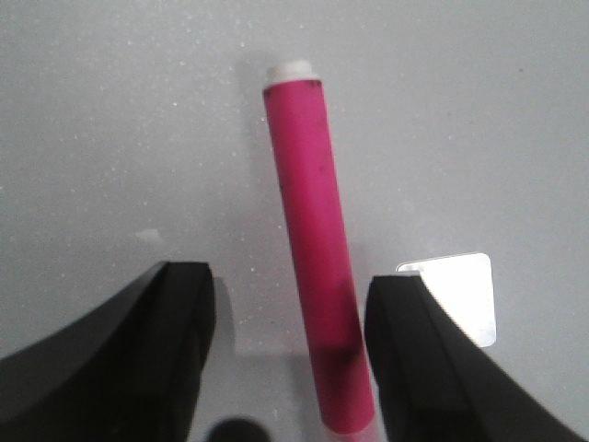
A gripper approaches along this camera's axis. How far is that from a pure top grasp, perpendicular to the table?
Approx. 9 deg

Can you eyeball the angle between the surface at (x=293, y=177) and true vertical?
Approx. 51 deg

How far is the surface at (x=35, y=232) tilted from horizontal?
Approx. 0 deg

